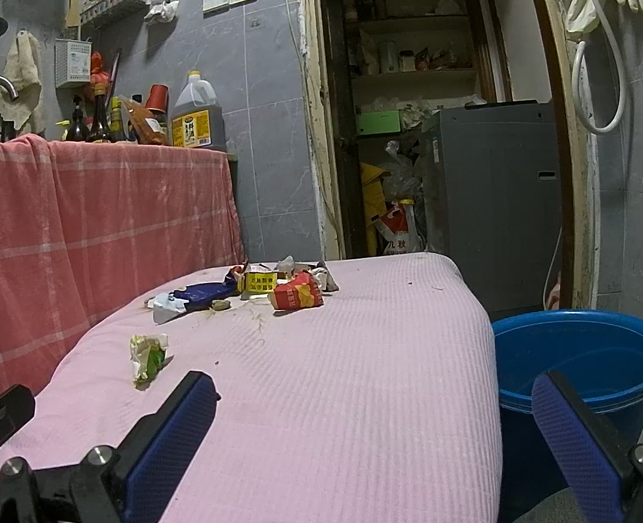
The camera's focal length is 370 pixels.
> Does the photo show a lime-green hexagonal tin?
no
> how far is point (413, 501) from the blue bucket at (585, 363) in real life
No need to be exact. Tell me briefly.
Close to 45 cm.
